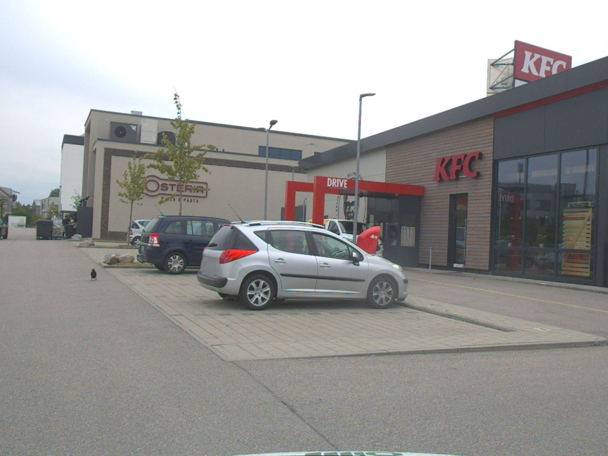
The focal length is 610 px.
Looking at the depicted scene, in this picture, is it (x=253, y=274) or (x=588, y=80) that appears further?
(x=588, y=80)

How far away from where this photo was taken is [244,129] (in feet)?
175

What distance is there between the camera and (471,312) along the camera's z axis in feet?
36.4

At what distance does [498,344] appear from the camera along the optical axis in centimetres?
784

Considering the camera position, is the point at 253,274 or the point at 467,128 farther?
the point at 467,128

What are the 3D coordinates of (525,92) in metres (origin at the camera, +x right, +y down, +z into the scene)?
(7.62, -4.45, 20.87)

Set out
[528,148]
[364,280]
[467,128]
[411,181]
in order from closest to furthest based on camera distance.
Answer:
[364,280]
[528,148]
[467,128]
[411,181]

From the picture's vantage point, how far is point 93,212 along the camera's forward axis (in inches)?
1819

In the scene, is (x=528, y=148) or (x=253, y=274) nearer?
(x=253, y=274)

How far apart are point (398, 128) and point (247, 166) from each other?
2259 centimetres

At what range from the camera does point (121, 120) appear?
48.6m

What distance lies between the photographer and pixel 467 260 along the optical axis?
77.7 feet

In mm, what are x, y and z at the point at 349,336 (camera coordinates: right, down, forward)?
(622, 1427, 8468)

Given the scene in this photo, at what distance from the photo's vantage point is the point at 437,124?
2556cm

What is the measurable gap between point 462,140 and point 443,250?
435 centimetres

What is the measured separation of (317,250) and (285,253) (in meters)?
0.63

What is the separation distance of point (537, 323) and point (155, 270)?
1207 cm

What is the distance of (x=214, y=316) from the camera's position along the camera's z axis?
9.74 m

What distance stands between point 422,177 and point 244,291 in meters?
17.8

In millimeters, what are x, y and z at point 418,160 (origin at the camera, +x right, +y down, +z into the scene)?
(5148, -2867, 27363)

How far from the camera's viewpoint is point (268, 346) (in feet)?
24.1

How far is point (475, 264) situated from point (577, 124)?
647cm

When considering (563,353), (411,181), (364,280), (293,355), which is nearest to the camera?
(293,355)
